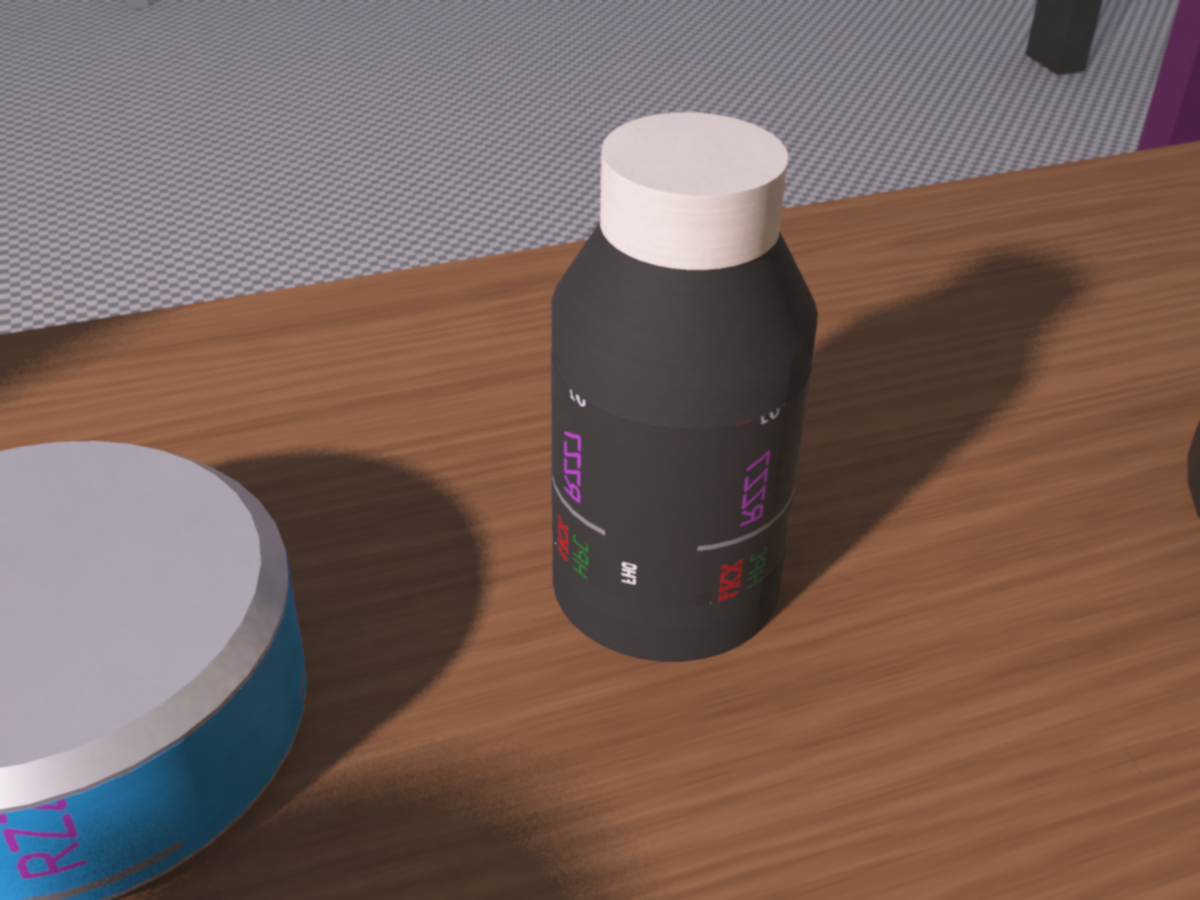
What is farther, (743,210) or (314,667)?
(314,667)

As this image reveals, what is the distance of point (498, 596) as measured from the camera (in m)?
0.27

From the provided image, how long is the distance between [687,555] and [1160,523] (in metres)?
0.12

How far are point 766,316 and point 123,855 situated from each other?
131 mm

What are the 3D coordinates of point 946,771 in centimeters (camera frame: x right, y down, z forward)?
(6.1, 5.7, 23.7)

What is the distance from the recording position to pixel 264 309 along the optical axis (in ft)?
1.15

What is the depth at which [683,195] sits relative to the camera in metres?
0.20

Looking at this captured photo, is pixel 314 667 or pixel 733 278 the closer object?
pixel 733 278

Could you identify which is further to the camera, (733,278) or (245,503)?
(245,503)

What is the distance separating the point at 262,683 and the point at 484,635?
55 mm

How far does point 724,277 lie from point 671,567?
0.06m

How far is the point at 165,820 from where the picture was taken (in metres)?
0.21

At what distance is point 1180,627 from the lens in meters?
0.27

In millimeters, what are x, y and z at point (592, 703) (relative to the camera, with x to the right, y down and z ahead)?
(-1, 47, 248)

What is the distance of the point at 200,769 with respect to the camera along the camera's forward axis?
20.8 cm

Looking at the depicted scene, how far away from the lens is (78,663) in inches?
8.13

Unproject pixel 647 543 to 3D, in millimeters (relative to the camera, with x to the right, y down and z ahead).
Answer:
(8, 17, 238)

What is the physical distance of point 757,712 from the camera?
24.7cm

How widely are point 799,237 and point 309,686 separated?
0.21m

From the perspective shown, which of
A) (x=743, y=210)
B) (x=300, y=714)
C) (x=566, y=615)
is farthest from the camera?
(x=566, y=615)

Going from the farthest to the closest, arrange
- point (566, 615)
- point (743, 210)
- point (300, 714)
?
point (566, 615)
point (300, 714)
point (743, 210)

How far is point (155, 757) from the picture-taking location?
0.20 m

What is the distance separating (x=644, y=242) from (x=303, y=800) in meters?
0.11
